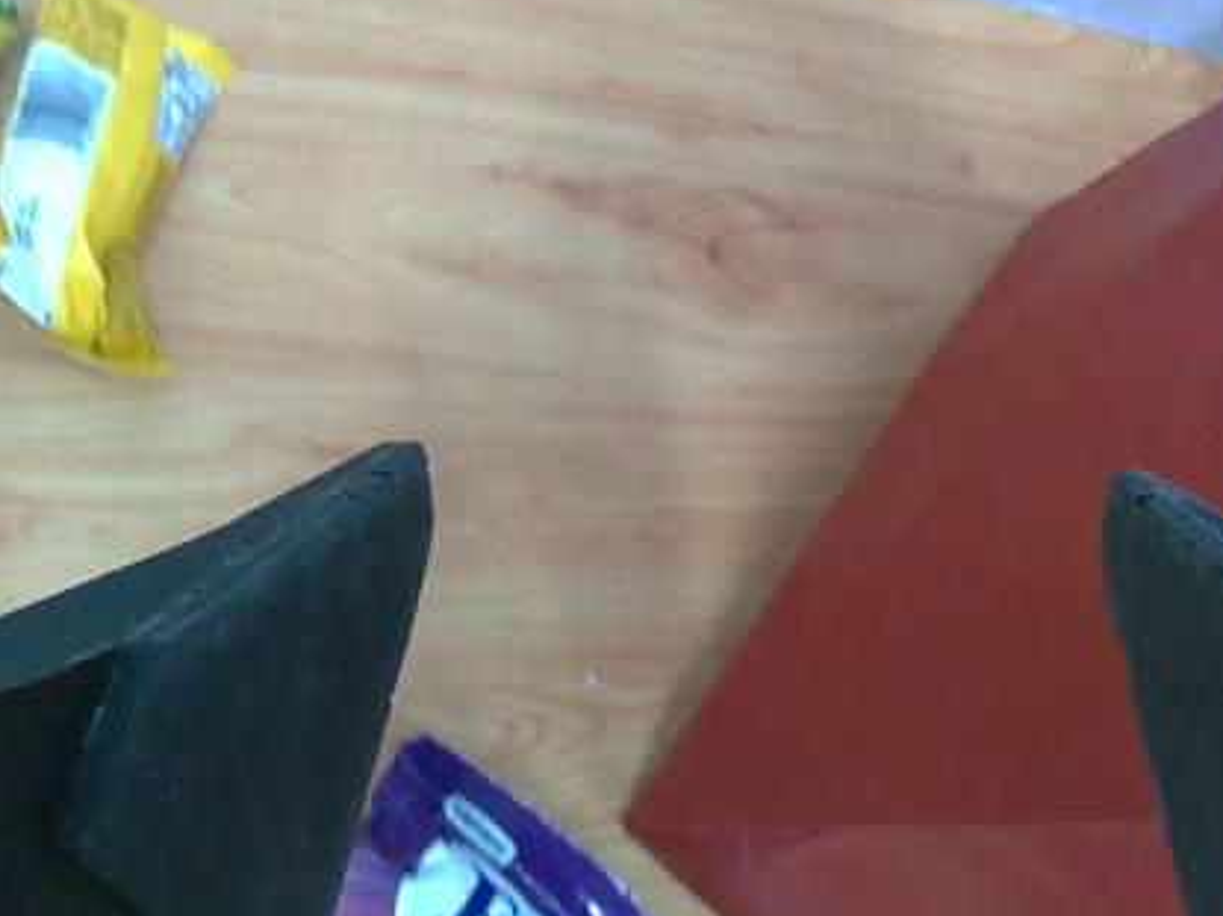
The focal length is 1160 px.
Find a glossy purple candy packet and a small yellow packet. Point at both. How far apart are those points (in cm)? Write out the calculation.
Glossy purple candy packet: at (475, 911), depth: about 29.6 cm
Small yellow packet: at (116, 92), depth: about 31.9 cm
Offset across the image: about 24.2 cm
Depth offset = 31.9 - 29.6 = 2.3 cm
Straight-line distance = sqrt(offset across the image^2 + depth offset^2) = sqrt(24.2^2 + 2.3^2) = 24.3 cm
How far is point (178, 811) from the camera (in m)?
0.087
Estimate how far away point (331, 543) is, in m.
0.116
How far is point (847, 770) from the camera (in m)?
0.264
